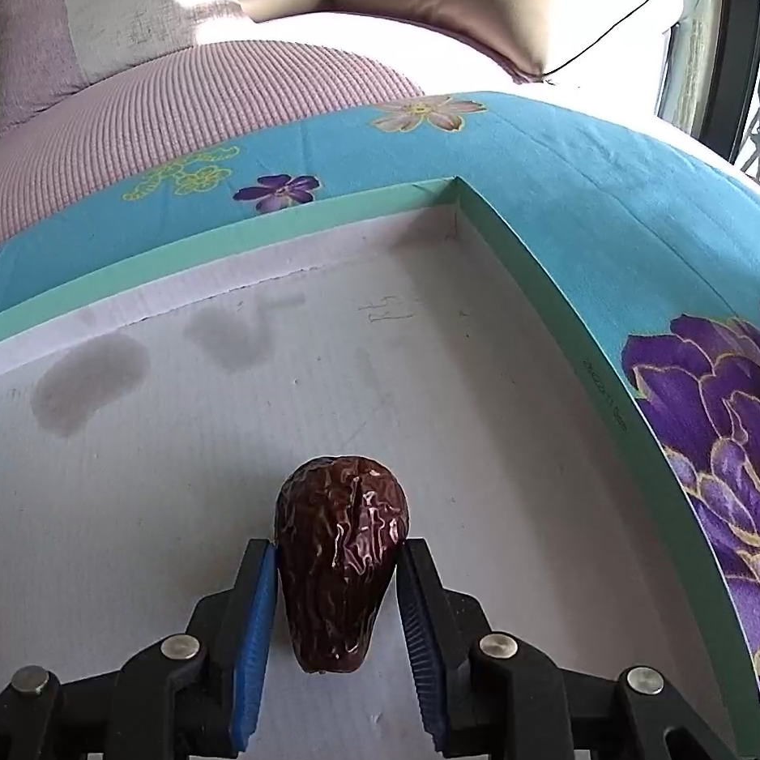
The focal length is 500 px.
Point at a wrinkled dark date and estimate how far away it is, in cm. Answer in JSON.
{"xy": [340, 511], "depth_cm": 11.3}
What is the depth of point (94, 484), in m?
0.167
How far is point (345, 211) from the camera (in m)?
0.193
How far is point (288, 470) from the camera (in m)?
0.158
